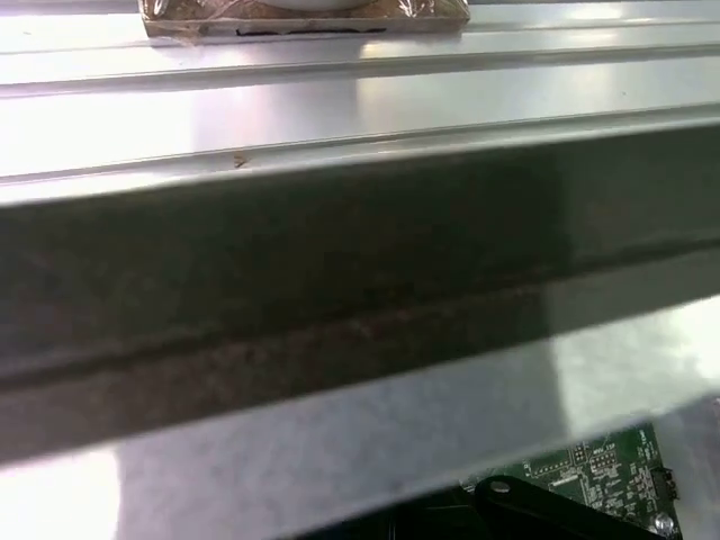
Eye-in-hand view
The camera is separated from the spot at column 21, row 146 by 17.6 centimeters.
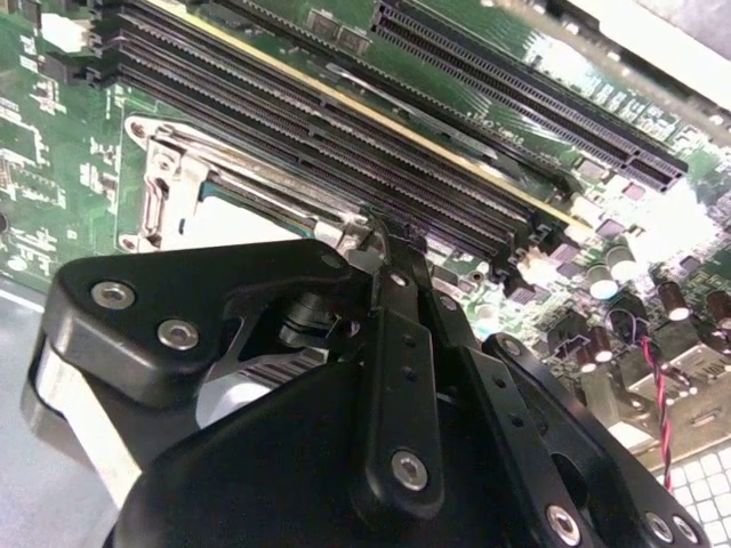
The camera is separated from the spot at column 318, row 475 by 6.3 centimeters.
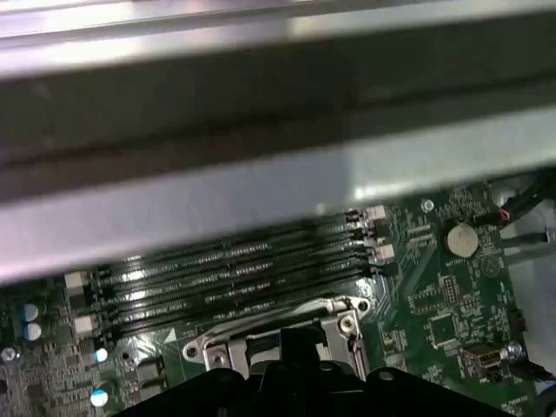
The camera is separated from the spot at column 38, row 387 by 16.3 centimeters.
